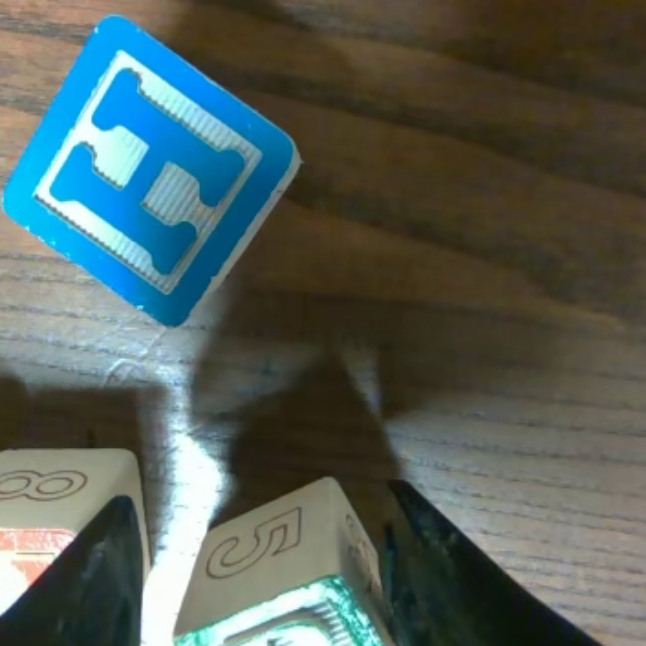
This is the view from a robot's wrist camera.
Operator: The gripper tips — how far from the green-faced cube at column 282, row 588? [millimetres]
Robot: 12 mm
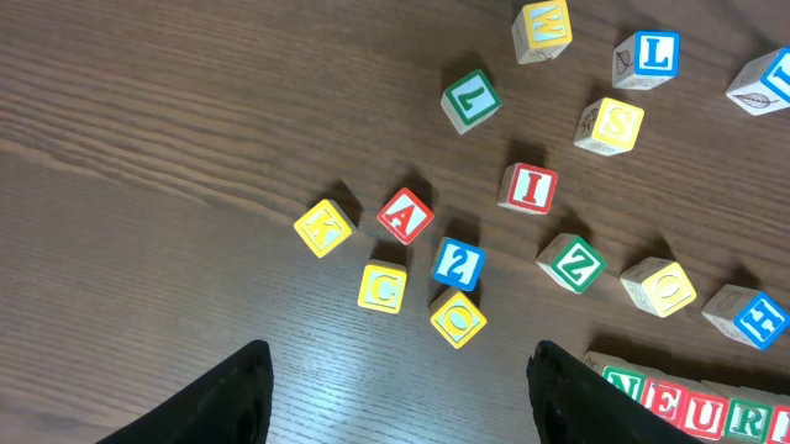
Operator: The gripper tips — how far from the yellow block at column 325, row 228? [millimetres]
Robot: 190 mm
